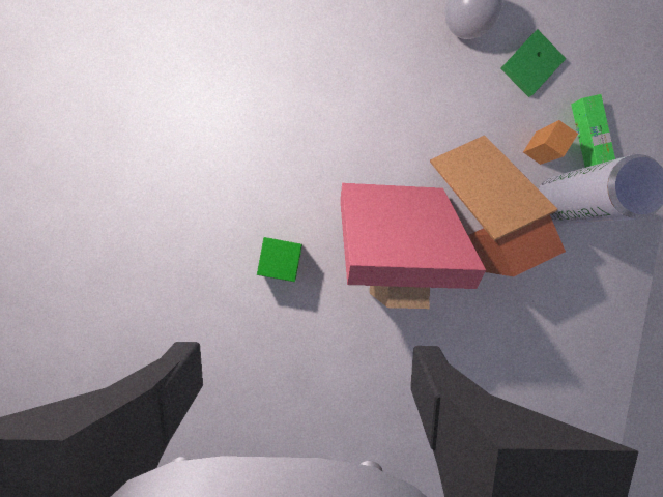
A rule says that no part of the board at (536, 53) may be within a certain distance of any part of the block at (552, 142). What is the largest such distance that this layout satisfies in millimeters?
46mm
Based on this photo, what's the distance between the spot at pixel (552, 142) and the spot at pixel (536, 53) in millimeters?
131mm
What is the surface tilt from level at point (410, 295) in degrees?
0 deg
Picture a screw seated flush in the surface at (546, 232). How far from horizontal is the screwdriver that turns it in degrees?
90 deg
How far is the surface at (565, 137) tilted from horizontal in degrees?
0 deg
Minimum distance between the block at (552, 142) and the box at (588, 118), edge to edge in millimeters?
36mm
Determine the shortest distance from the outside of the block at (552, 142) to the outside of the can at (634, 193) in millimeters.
21mm
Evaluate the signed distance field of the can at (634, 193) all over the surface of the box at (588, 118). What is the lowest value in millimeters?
27mm
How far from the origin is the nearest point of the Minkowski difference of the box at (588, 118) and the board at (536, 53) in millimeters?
48mm
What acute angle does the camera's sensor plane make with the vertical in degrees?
86 deg
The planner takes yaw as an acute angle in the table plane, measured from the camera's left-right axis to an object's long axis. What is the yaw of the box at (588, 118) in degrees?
76 deg
